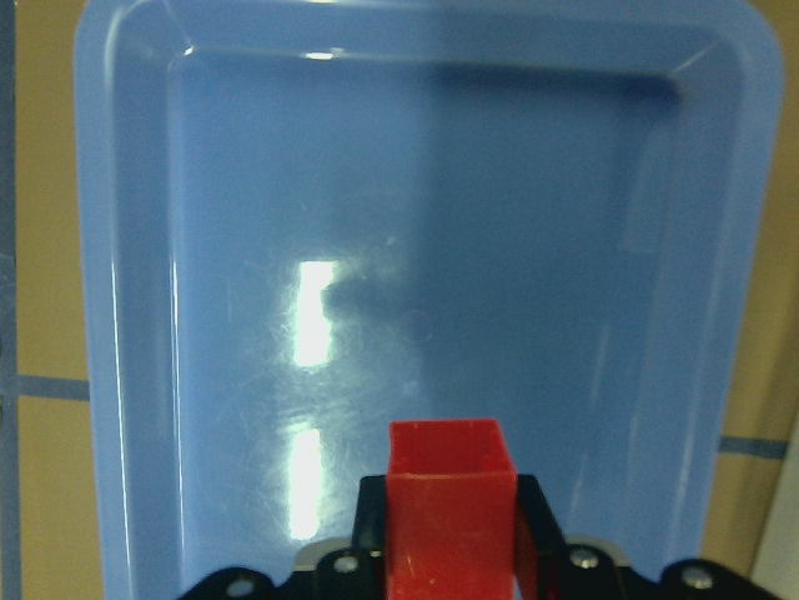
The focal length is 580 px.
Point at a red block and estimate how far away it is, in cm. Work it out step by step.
Pixel: (451, 481)
Endpoints: (387, 509), (514, 509)
Apparent size = 514 - 387 = 127 px
Real size ≈ 2.9 cm
Distance = focal length · real size / apparent size = 580 · 2.9 / 127 = 13.2 cm
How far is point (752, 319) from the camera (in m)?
0.26
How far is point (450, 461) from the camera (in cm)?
14.2
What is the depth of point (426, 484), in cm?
13.0
